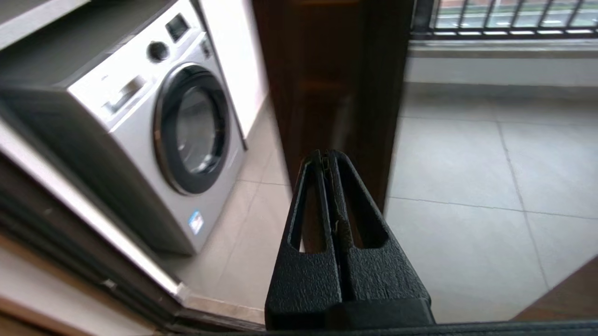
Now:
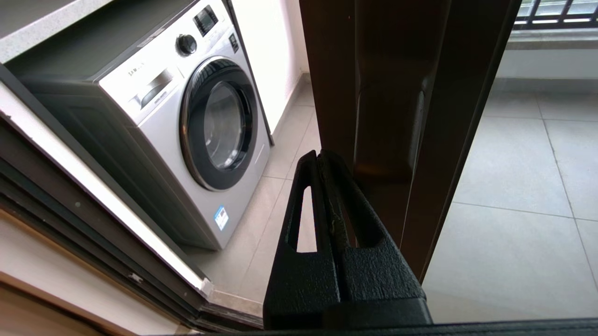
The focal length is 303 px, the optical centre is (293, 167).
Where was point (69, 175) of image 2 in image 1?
[39, 182]
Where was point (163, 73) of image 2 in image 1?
[135, 80]
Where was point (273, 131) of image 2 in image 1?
[246, 136]
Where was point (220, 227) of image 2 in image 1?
[195, 232]
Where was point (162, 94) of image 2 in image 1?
[134, 100]
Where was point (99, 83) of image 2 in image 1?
[68, 89]
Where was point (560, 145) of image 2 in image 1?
[513, 145]
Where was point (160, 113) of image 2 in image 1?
[132, 118]
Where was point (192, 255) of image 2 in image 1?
[167, 260]
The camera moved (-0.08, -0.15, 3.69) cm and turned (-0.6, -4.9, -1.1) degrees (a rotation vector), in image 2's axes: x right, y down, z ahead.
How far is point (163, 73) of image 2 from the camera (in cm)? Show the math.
In image 1: (135, 80)
Lens distortion: small
Without the rotation = (135, 80) rotated by (0.6, 4.9, 1.1) degrees = (168, 77)
Shift in x = 168 - 163 = 5 px, too small to triangulate
Depth by eye ≈ 89.1 cm
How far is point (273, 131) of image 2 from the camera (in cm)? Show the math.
In image 1: (246, 136)
Lens distortion: small
Without the rotation = (246, 136) rotated by (0.6, 4.9, 1.1) degrees = (273, 132)
Shift in y = 132 - 131 = 1 px, too small to triangulate
Depth by eye ≈ 168.5 cm
